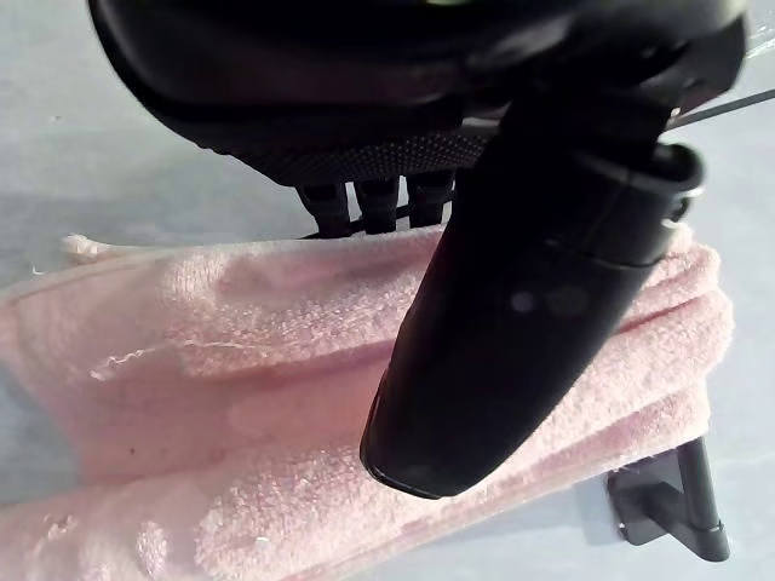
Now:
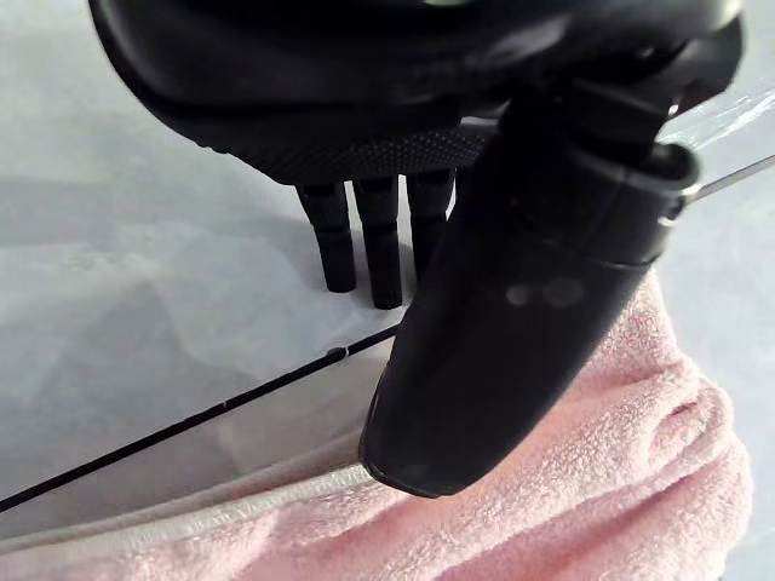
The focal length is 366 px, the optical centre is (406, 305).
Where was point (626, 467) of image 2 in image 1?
hidden
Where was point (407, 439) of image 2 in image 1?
on the gripper
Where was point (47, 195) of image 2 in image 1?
hidden
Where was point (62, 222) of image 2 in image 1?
hidden
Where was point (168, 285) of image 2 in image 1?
hidden
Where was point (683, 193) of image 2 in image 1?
on the gripper
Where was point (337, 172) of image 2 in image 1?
on the gripper
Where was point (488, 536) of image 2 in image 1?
hidden
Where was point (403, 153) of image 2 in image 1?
on the gripper
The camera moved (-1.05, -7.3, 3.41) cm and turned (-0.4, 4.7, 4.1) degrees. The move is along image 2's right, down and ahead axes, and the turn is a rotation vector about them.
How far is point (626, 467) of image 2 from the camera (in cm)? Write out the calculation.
In image 1: hidden, so can't triangulate
Estimated depth ≈ 11.6 cm
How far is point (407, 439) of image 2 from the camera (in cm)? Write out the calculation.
In image 1: it moves with the camera, so can't triangulate
Estimated depth ≈ 6.8 cm
